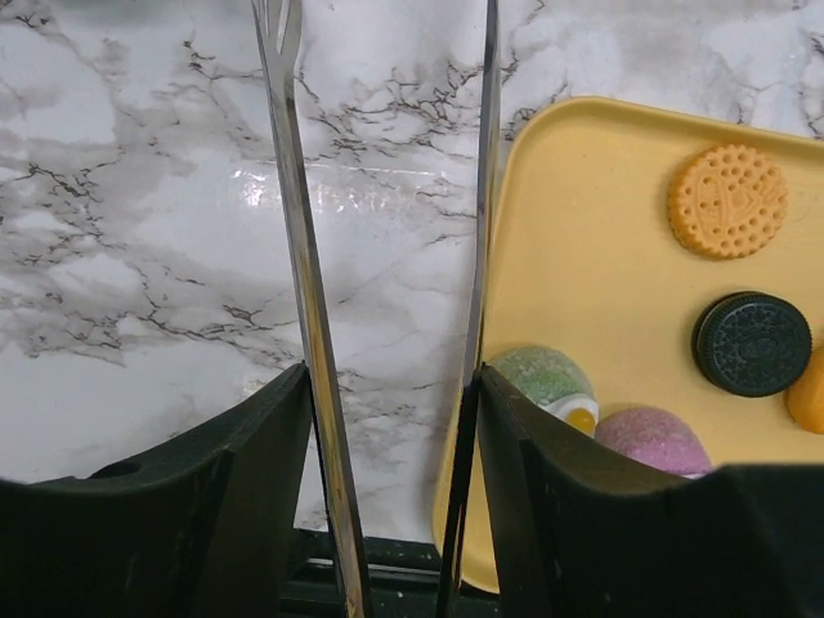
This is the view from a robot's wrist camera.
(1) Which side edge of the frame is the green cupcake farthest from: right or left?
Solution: left
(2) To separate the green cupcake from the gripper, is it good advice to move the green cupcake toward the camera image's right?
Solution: yes
